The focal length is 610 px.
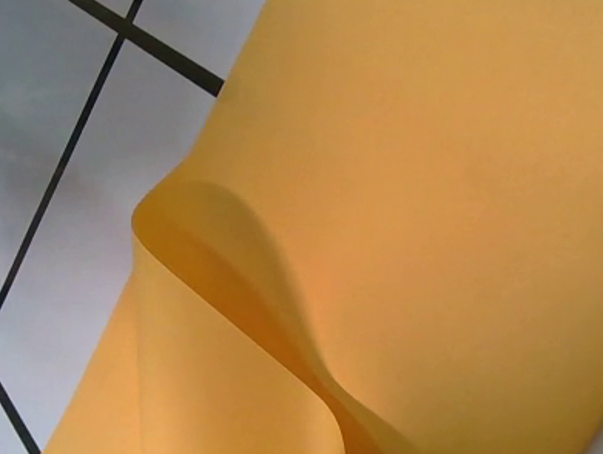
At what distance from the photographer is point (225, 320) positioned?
0.12 m

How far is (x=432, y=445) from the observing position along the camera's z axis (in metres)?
0.09

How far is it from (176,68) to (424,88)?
6.6cm

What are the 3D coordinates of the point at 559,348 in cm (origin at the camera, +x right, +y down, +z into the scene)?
(3.5, 1.7, 8.1)

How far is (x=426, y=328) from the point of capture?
93 millimetres

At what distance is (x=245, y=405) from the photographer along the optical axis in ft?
0.36

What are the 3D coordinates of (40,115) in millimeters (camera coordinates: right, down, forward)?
(-73, -31, 178)

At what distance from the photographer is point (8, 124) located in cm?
18.9

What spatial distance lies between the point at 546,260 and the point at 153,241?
0.270ft

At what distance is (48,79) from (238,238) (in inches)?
3.70

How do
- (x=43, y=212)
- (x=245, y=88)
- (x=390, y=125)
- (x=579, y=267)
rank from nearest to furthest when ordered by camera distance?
(x=579, y=267) < (x=390, y=125) < (x=245, y=88) < (x=43, y=212)

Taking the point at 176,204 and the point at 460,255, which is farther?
the point at 176,204

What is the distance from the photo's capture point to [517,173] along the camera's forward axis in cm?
9.0

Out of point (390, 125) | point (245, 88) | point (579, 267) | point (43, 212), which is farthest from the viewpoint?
point (43, 212)

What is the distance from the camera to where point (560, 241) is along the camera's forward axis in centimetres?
8.4

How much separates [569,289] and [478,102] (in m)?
0.03

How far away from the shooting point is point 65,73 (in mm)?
174

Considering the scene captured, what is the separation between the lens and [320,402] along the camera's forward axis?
0.10m

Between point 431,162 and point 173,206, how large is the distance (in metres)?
0.06

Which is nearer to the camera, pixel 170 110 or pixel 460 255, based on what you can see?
pixel 460 255

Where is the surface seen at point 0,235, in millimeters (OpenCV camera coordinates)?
(-87, 3, 179)

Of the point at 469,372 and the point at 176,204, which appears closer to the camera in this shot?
the point at 469,372

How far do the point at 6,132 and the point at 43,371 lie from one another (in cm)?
7.7
